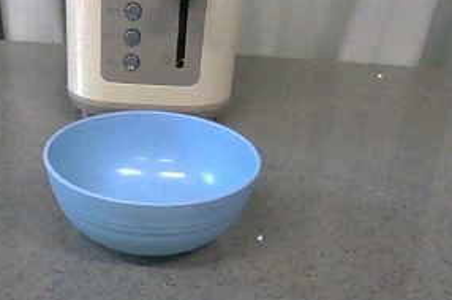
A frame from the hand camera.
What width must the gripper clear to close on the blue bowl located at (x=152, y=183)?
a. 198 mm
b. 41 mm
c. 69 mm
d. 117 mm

d.

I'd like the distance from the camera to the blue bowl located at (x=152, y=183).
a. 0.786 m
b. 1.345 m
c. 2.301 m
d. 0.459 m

d.

